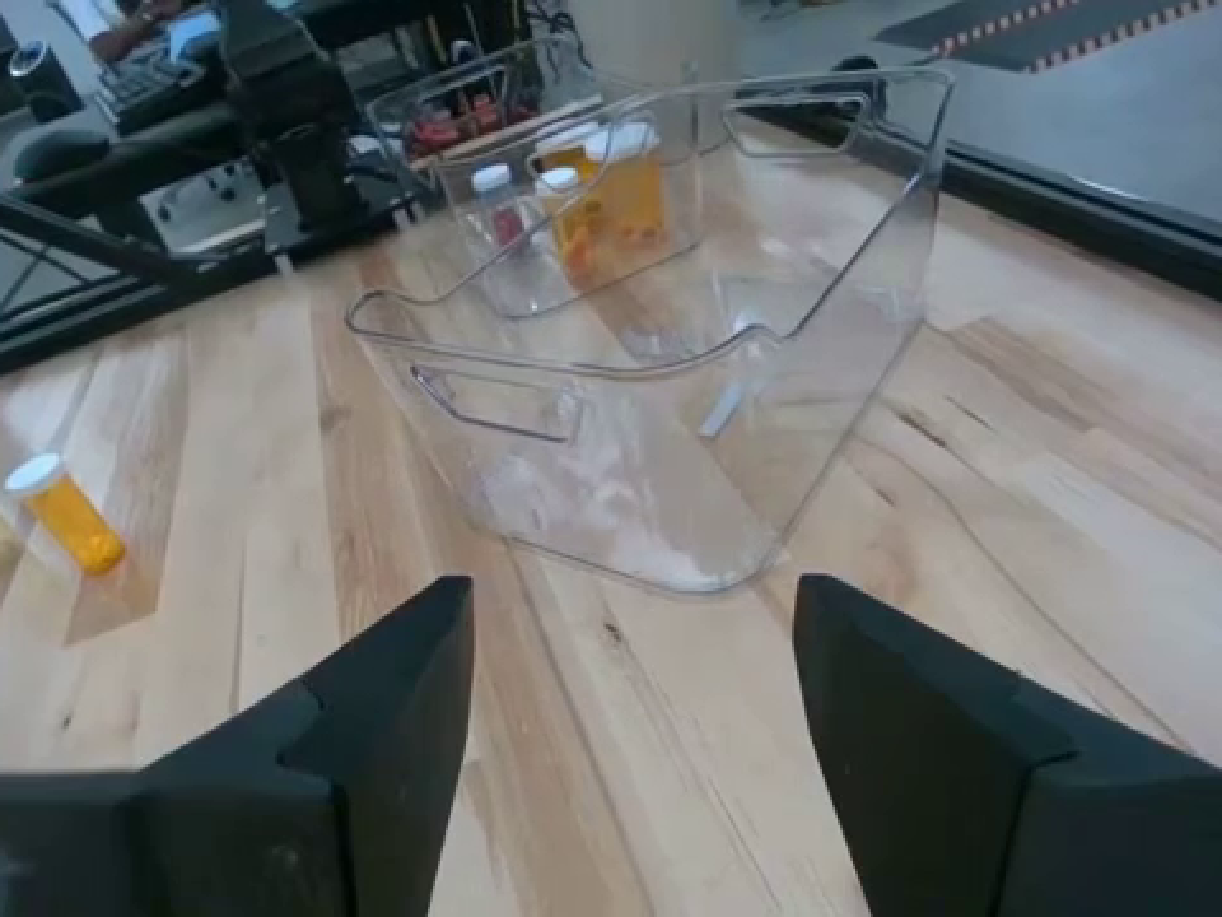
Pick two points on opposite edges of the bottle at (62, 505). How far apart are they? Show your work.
Physical size: about 6.4 cm
Endpoints: (23, 464), (117, 561)
Size in pixels = sqrt((117 - 23)^2 + (561 - 464)^2) = 135 px
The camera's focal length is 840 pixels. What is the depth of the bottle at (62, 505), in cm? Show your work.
Distance = focal length * physical size / size in pixels = 840 * 6.4 / 135 = 39.8 cm
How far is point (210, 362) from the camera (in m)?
0.591
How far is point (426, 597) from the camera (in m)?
0.102
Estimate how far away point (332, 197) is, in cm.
70.2
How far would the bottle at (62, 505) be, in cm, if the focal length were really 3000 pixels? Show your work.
Distance = focal length * physical size / size in pixels = 3000 * 6.4 / 135 = 142.2 cm
